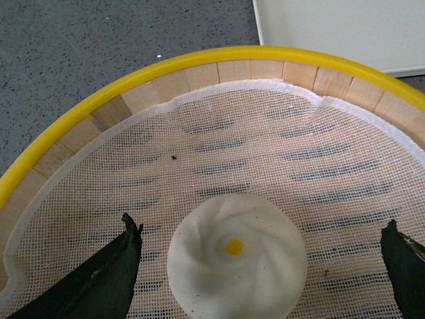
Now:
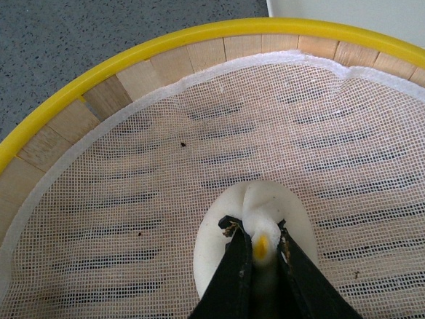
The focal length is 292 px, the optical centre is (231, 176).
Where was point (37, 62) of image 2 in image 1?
[41, 77]
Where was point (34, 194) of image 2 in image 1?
[42, 199]
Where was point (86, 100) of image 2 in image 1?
[93, 117]
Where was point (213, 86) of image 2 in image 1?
[202, 104]
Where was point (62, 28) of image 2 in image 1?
[65, 46]
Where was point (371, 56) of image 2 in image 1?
[338, 87]
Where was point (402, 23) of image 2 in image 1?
[373, 53]
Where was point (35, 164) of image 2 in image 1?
[44, 172]
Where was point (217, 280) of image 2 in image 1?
on the gripper
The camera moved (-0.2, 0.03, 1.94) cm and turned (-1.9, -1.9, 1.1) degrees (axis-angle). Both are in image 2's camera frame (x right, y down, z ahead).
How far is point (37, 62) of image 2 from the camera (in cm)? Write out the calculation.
Same point in image 1: (41, 77)
Lens distortion: small
With the camera's turn undone = (41, 77) rotated by (1.9, 1.9, -1.1) degrees = (50, 72)
Parallax in x = 50 - 37 = 13 px
Pixels from centre = 50 - 231 = -181 px
Depth = (focal length × move right - pixels from centre × move ahead) / parallax = (292 × (-0.2) - (-181) × 1.94) / 13 = (-58.4 - (-351.14)) / 13 = 292.74 / 13 = 22.5 cm
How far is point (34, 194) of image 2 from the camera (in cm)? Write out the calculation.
Same point in image 1: (42, 199)
Lens distortion: small
With the camera's turn undone = (42, 199) rotated by (1.9, 1.9, -1.1) degrees = (56, 192)
Parallax in x = 56 - 34 = 22 px
Pixels from centre = 56 - 231 = -175 px
Depth = (focal length × move right - pixels from centre × move ahead) / parallax = (292 × (-0.2) - (-175) × 1.94) / 22 = (-58.4 - (-339.5)) / 22 = 281.1 / 22 = 12.8 cm
